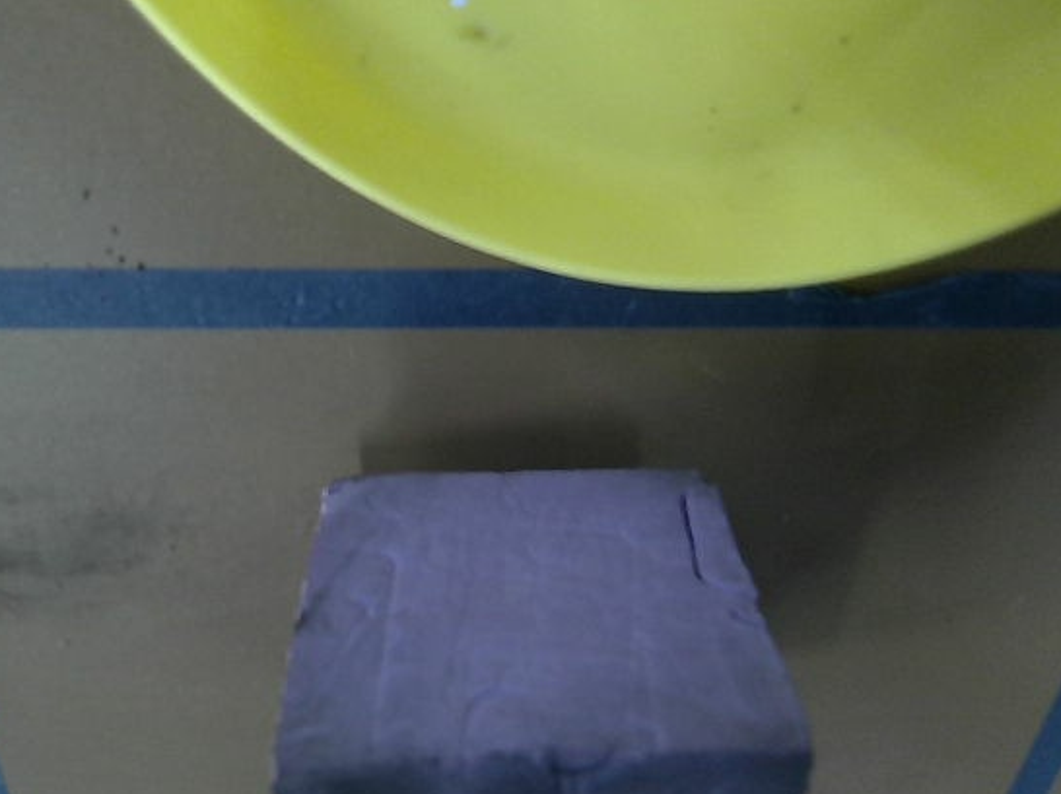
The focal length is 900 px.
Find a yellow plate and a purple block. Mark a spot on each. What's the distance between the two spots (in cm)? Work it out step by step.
Yellow plate: at (636, 123), depth: about 12.7 cm
Purple block: at (541, 688), depth: about 11.7 cm
Difference across the image: about 7.8 cm
Depth difference = 12.7 - 11.7 = 1.0 cm
Distance = sqrt(difference across the image^2 + depth difference^2) = sqrt(7.8^2 + 1.0^2) = 7.9 cm
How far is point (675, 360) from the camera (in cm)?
15.2
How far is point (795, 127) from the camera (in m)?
0.13
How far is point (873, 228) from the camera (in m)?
0.12
